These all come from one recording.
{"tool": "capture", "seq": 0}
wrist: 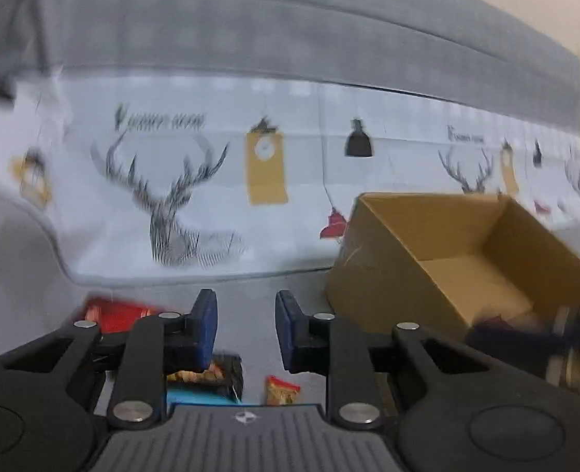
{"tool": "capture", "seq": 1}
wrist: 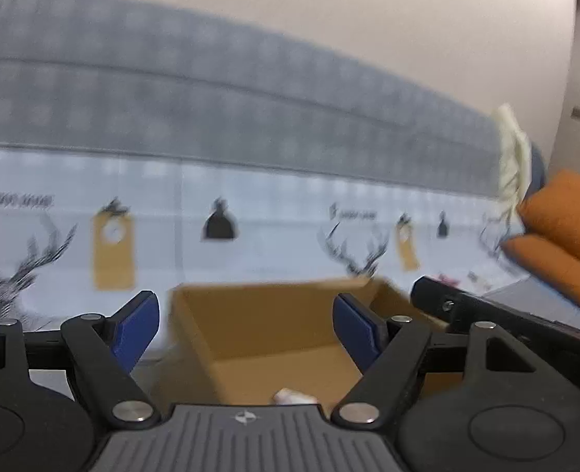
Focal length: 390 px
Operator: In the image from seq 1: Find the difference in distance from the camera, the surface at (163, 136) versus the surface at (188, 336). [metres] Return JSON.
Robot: {"value_m": 0.252}
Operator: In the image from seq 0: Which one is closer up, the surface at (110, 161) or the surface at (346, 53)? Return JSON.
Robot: {"value": "surface at (110, 161)"}
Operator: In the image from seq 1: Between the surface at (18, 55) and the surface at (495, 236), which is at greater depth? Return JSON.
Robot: {"value": "surface at (495, 236)"}
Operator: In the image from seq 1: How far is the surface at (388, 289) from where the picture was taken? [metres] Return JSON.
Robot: {"value_m": 0.486}
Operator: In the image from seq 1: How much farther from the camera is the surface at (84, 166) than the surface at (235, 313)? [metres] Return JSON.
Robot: {"value_m": 0.084}
